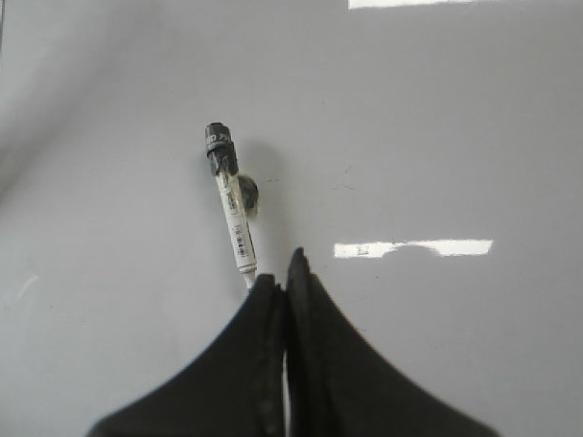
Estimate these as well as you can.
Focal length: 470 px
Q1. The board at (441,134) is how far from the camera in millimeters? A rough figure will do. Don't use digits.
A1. three hundred seventy-eight millimetres

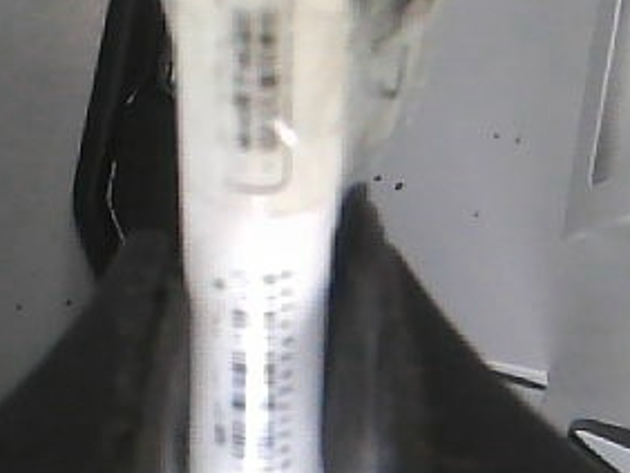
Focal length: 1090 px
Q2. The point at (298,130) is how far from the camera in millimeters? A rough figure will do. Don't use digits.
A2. ninety-two millimetres

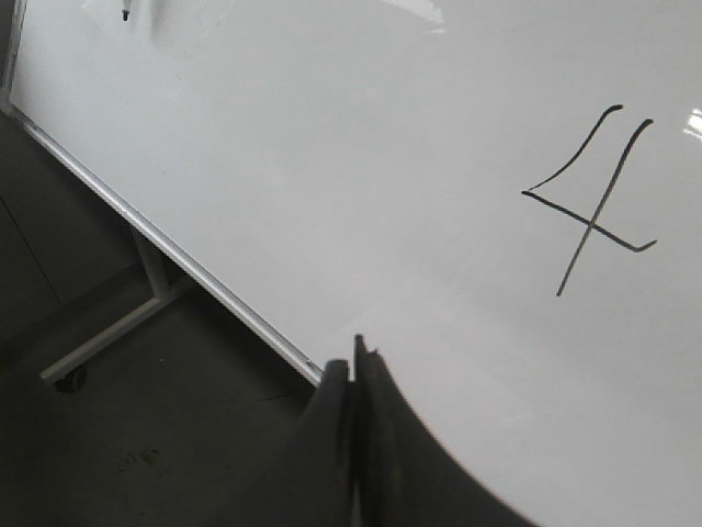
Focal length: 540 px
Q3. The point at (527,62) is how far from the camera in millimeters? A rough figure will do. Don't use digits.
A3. three hundred fifty-eight millimetres

